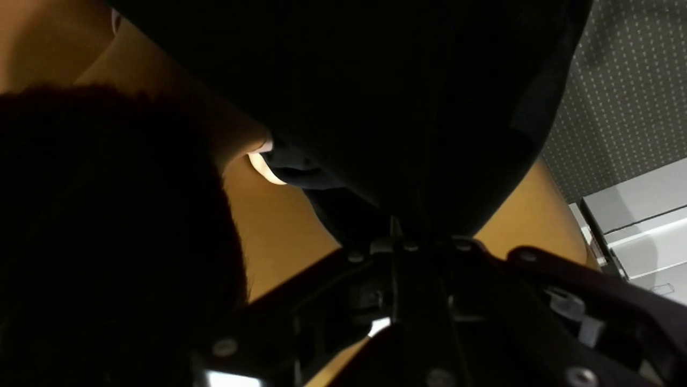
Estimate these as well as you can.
Q: The surface at <667, 190> and the surface at <662, 57>: which is further from the camera?
(a) the surface at <667, 190>
(b) the surface at <662, 57>
A: a
Q: depth from camera for the surface at <518, 234>
(a) 0.8 m
(b) 1.2 m
A: b
Q: is the camera less than 0.39 m away from the surface at <75, 44>
(a) Yes
(b) No
A: b
Q: distance from the surface at <255, 334> to the surface at <662, 57>?
(a) 0.8 m
(b) 2.4 m
(c) 1.6 m
(d) 1.1 m
A: c
Q: Is the surface at <668, 208> less than 3 m away from where the picture was taken?
(a) No
(b) Yes
A: b
